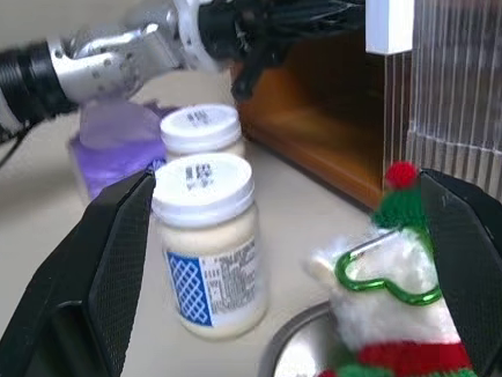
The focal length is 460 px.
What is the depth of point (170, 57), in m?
0.334
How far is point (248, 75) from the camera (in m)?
0.296
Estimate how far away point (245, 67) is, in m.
0.296
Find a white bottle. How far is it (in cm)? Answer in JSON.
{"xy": [204, 208], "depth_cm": 22.3}
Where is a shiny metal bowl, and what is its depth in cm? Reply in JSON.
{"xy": [307, 347], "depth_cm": 20.9}
